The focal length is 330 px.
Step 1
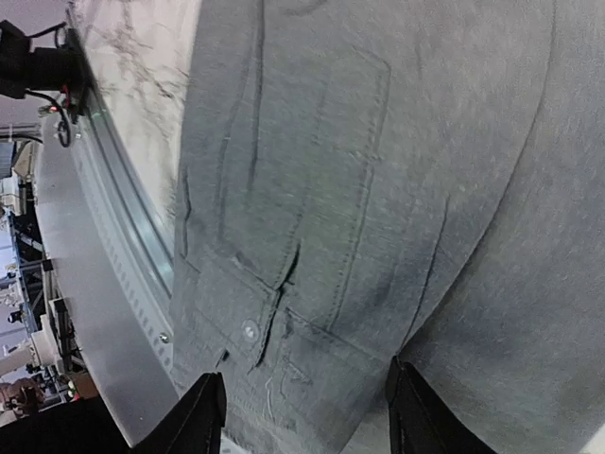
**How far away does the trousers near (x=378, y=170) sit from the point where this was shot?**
11.3 cm

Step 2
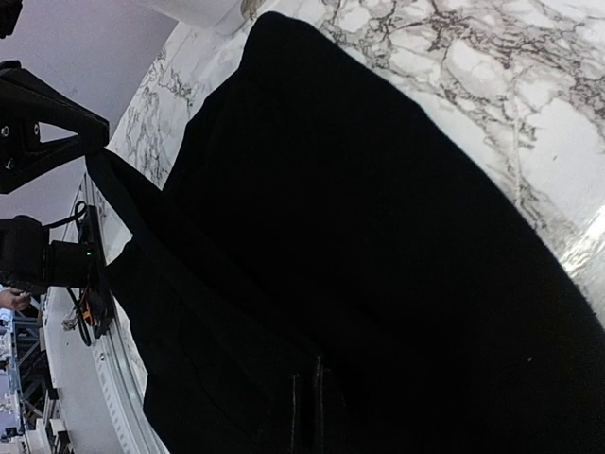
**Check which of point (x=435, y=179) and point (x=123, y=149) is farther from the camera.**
point (x=123, y=149)

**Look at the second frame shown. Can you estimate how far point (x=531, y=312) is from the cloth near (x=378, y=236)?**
7.4 cm

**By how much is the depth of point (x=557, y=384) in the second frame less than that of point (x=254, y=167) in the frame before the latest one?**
6.8 cm

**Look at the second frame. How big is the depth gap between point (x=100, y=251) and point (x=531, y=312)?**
28.7 cm

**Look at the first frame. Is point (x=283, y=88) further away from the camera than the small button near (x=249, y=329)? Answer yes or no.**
no

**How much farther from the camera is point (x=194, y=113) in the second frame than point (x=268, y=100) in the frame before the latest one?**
13.7 cm

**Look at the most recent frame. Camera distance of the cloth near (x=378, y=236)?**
14.2 cm

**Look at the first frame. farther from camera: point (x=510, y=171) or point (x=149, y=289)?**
point (x=149, y=289)

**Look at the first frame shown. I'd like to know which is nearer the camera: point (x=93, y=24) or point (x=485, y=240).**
point (x=485, y=240)

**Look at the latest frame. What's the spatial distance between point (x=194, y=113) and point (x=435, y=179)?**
22.8 cm

